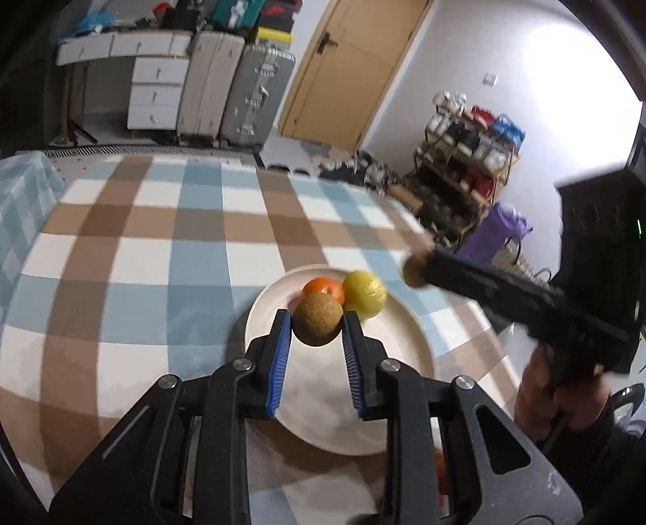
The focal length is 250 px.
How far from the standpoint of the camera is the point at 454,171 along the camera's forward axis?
4.723 feet

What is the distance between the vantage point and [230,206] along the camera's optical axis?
13.27 inches

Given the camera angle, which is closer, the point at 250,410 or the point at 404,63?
the point at 250,410

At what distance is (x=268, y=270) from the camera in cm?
28.0

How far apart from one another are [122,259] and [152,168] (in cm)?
20.7

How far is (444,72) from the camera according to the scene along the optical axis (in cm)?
156.0

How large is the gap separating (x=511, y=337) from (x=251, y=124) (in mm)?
2230

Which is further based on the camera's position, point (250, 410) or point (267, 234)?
point (267, 234)

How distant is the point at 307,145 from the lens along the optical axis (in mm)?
2172

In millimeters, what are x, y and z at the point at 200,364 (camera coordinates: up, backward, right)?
(-92, -174, -95)

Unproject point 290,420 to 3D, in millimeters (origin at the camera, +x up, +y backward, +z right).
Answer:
(-126, -156, -20)

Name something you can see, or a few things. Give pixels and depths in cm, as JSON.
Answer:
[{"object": "cream plate", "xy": [407, 339], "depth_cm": 26.4}]

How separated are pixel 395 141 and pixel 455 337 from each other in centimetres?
228.7

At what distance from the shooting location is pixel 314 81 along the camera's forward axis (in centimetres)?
181.6

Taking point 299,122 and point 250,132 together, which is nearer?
point 250,132

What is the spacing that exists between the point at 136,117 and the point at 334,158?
1682mm

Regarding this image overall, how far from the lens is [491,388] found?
259 millimetres

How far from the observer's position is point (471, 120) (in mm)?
1195
